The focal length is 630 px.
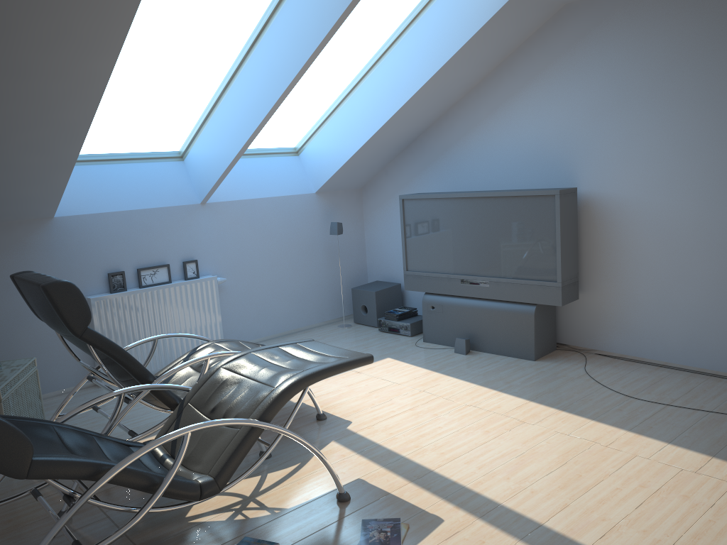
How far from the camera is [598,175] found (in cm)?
518

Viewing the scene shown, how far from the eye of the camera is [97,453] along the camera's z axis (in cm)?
289

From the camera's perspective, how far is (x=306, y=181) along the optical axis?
22.9 feet

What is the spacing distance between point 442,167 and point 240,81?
88.6 inches

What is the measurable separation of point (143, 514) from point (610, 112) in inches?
173

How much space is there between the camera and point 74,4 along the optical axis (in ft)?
10.6

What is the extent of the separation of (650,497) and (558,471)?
0.48m

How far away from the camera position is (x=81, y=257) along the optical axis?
540 cm

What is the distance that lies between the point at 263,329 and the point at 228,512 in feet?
11.4

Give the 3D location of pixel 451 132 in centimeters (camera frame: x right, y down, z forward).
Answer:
(88, -140, 627)

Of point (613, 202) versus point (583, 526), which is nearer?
point (583, 526)

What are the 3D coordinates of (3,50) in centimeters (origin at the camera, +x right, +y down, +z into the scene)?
(-191, -118, 334)

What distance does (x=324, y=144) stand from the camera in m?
6.72

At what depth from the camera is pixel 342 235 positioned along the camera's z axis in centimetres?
728

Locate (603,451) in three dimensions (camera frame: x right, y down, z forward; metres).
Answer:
(1.39, 1.04, 3.65)

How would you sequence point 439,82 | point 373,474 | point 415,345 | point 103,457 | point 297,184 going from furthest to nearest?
point 297,184
point 415,345
point 439,82
point 373,474
point 103,457

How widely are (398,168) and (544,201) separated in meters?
2.15

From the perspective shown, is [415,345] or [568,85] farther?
[415,345]

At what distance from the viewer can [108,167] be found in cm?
573

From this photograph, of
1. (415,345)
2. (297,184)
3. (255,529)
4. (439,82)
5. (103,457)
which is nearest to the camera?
(103,457)

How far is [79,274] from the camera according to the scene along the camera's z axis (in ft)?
17.7

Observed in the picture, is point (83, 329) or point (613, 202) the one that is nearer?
point (83, 329)

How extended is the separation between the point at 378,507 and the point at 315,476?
0.52 m
